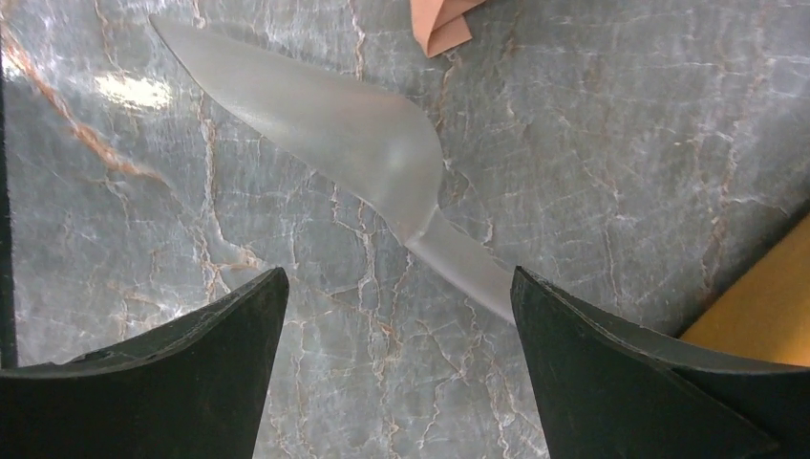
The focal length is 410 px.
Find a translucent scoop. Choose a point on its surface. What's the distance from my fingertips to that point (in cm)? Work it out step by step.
Where the fingertips would meet: pixel (397, 279), depth ≈ 14.9 cm
Translucent scoop: pixel (347, 124), depth ≈ 18.7 cm
Forward = object depth - fingertip depth = 18.7 - 14.9 = 3.8 cm
Right of the fingertips ≈ -2.3 cm
Down from the fingertips ≈ -6.5 cm
Straight-line distance = sqrt(forward^2 + right^2 + down^2) = sqrt(3.8^2 + (-2.3)^2 + (-6.5)^2) = 7.9 cm
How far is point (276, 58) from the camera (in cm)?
17.9
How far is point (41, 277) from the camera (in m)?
0.201
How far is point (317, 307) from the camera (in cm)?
21.9
